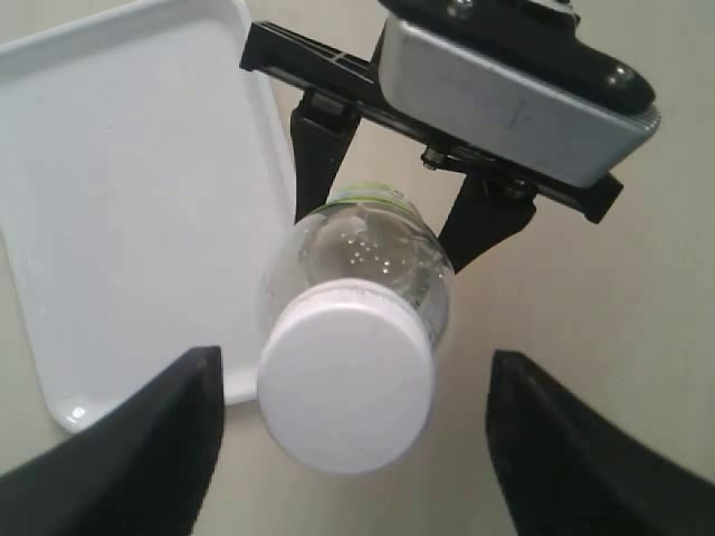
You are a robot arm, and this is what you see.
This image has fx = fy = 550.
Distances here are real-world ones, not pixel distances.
How long would a straight line from the spot at (16,298) to the spot at (369,159) be? Answer: 257 mm
Looking at this photo, what's the depth of the white tray seen at (135,190)? Answer: 366 mm
State how much farther from the camera the spot at (37,429) is than the spot at (305,331). Answer: 258 mm
Compute the depth of the white bottle cap seen at (345,373) in camera coordinates. Answer: 117 mm
Estimate the distance from the camera to the spot at (369,159). Answer: 351 mm
What depth would a depth sensor at the camera report for the spot at (436,164)? Answer: 212 mm
How far back from the lens is the spot at (16,298)? Answer: 376 mm
